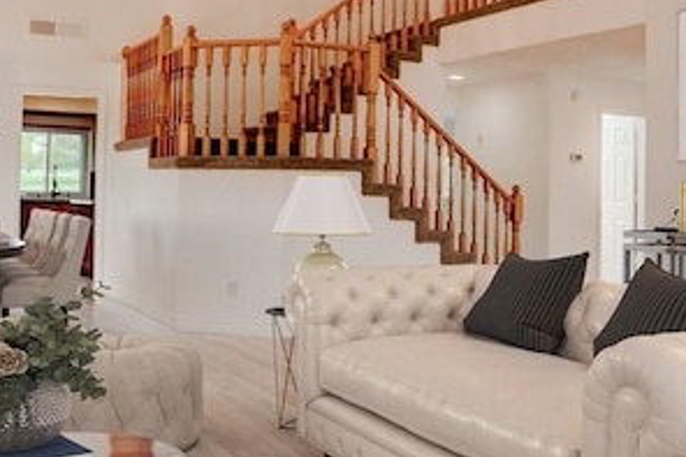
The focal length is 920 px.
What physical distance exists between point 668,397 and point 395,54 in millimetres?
6818

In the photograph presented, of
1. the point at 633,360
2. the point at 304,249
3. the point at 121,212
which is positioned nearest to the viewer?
the point at 633,360

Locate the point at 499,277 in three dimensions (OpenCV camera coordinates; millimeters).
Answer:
(658, 203, 3829)

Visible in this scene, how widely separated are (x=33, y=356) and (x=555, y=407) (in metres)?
1.41

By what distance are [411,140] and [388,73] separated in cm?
93

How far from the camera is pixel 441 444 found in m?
2.92

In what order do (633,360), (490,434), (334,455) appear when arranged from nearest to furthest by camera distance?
(633,360), (490,434), (334,455)

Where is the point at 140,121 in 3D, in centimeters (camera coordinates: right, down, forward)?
(-183, -97, 855)

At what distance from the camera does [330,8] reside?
31.5ft

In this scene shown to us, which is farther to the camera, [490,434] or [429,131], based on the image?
[429,131]

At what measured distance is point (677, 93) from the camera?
6.07 meters

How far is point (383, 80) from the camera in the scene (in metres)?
7.64

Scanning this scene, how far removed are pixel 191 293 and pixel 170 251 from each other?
41cm

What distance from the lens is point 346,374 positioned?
3.60 meters

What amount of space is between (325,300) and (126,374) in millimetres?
900

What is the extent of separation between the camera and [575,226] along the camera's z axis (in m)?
9.65

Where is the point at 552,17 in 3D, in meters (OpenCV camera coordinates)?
(1.69, -1.70, 7.27)

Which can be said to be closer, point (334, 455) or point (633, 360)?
point (633, 360)

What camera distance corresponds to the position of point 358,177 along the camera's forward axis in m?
7.51

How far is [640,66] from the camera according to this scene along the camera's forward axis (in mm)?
8573

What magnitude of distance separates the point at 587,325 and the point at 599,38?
420cm

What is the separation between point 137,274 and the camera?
8.51m

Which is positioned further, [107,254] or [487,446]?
[107,254]
